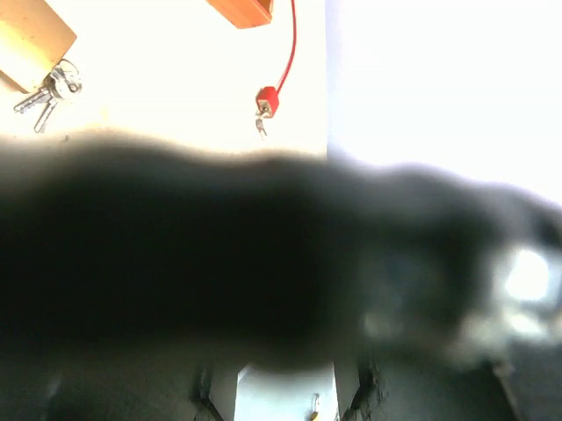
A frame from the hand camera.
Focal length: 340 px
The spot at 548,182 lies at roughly 0.603 metres from the camera.
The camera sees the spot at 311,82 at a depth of 0.640 metres.
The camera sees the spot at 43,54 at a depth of 0.217 metres.
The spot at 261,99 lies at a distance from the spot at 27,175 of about 0.308 metres.
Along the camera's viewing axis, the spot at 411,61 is 0.661 metres out.
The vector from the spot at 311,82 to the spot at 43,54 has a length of 0.491 metres.
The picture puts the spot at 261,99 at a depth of 0.471 metres.
